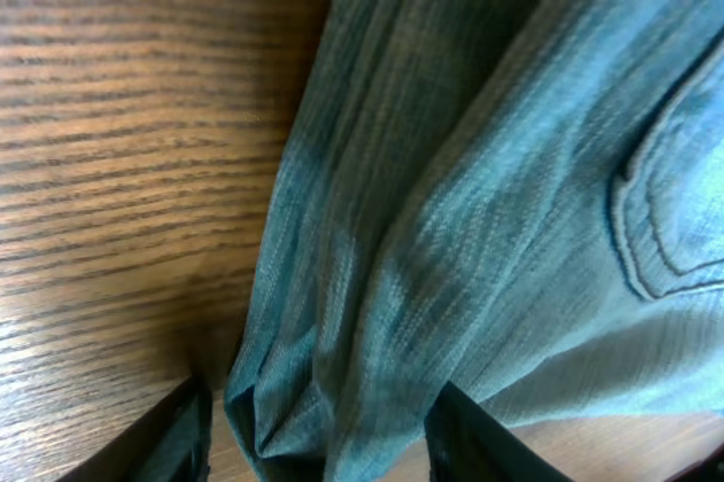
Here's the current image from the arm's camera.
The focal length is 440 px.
Query: If I crop a thin strip at a time from the left side, which of the denim near (x=503, y=259) or the stitched pocket near (x=683, y=188) stays in the picture longer?
[A] the stitched pocket
[B] the denim
Result: A
Query: In a horizontally flipped copy of this photo, which side would the stitched pocket near (x=683, y=188) be on compared with the denim near (x=503, y=259), right or left?
[A] left
[B] right
Result: A
